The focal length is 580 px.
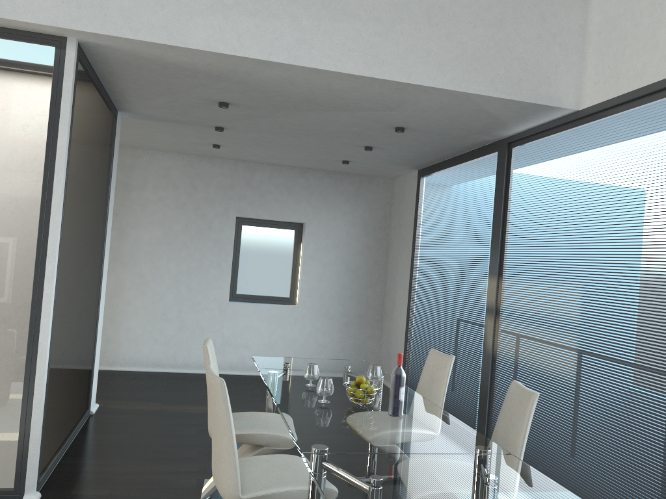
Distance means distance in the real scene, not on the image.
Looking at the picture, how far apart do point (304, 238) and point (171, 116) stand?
9.18ft

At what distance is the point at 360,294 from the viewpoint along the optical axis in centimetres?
768

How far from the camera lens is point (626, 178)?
350 cm

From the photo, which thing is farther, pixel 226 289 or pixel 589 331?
pixel 226 289

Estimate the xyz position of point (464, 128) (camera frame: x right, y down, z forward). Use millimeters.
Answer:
(1083, -997, 4742)

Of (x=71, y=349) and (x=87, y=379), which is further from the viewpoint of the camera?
(x=87, y=379)

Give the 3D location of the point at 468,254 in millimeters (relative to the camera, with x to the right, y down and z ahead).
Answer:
(1285, 46, 5464)

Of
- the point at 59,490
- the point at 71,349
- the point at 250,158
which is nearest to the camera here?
the point at 59,490

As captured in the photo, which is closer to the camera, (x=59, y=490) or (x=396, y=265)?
(x=59, y=490)

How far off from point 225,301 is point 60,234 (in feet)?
12.9

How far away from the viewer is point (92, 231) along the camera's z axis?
4.47 metres

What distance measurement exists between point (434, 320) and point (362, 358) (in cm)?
185

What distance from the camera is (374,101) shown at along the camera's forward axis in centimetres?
419

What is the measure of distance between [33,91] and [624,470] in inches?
159

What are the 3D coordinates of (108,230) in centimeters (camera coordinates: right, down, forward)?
(-202, -17, 519)

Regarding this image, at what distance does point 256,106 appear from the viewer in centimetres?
458

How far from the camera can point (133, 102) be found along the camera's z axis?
4805 millimetres

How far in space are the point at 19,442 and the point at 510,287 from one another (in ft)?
11.8

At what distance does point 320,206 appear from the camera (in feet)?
24.8

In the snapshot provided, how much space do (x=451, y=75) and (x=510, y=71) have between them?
431mm

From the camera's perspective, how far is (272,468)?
9.30ft

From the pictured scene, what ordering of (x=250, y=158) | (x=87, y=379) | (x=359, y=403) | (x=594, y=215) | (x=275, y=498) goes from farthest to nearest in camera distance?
(x=250, y=158) → (x=87, y=379) → (x=594, y=215) → (x=359, y=403) → (x=275, y=498)

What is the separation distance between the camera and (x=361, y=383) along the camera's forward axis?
3.16 meters
